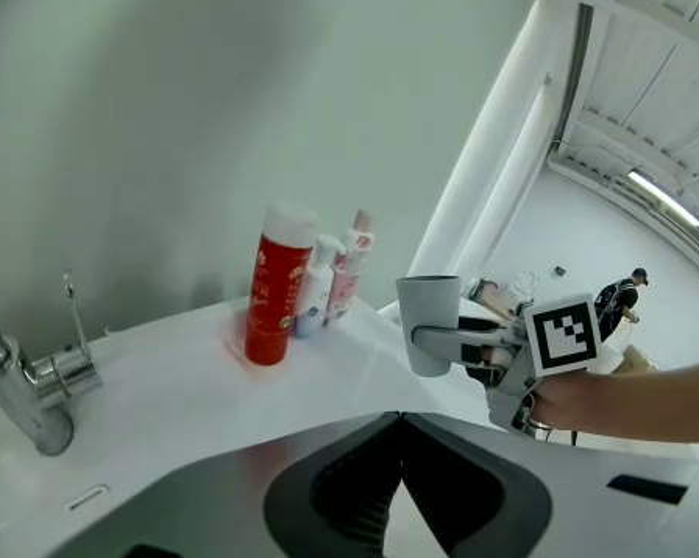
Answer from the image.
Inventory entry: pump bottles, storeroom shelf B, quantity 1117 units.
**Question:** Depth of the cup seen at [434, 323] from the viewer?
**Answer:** 252mm.

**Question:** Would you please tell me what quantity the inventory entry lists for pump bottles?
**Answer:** The inventory entry lists 1117 units of pump bottles.

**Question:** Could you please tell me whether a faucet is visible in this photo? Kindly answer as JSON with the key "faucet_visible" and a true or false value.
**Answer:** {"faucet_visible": true}

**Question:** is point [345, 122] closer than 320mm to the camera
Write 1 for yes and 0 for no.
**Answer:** 0

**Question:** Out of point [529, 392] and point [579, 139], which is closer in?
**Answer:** Point [529, 392].

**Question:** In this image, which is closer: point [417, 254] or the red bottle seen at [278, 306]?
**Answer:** The red bottle seen at [278, 306].

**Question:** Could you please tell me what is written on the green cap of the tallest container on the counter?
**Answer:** The cap of the tallest container is actually white, not green.

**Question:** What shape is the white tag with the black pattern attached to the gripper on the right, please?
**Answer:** The tag is square.

